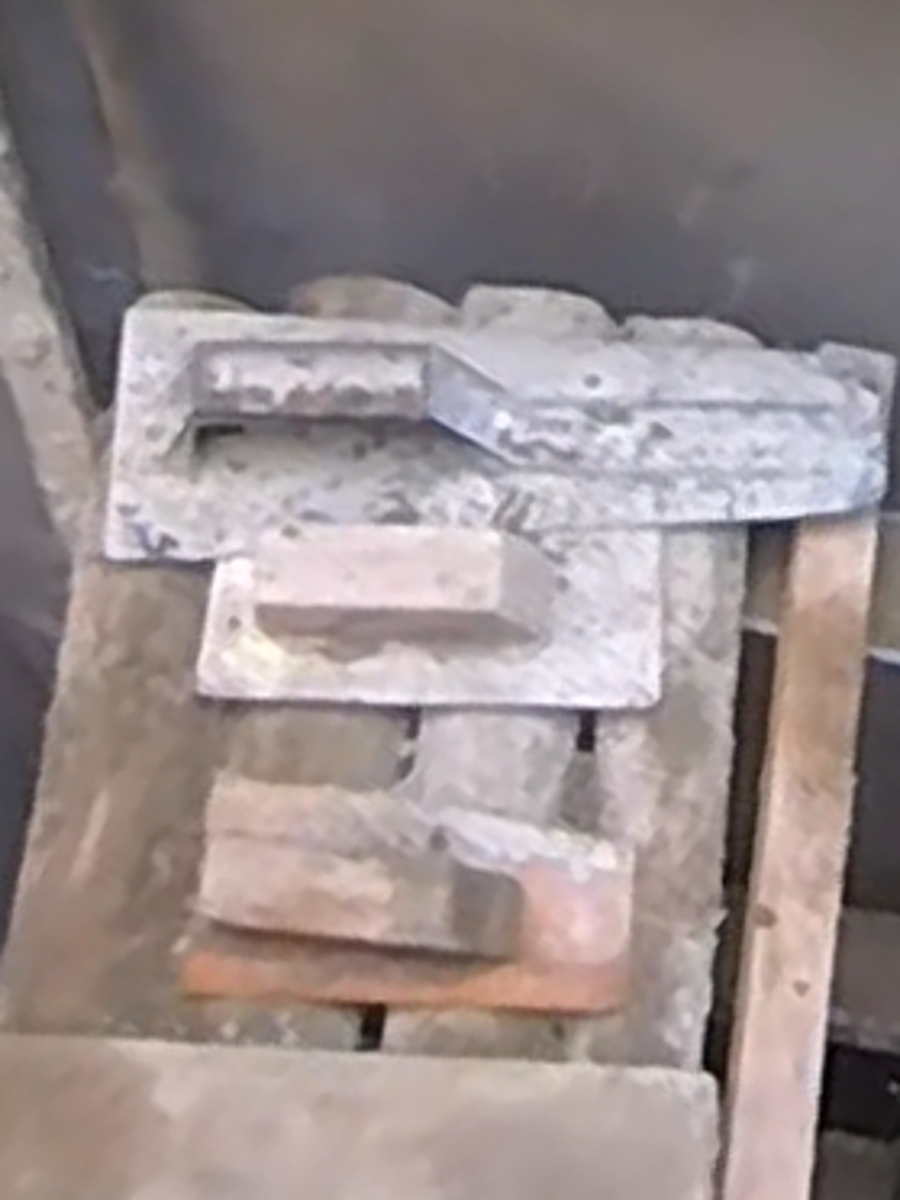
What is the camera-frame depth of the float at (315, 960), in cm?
75.4
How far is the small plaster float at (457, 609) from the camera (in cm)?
77.8
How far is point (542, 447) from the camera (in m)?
0.76
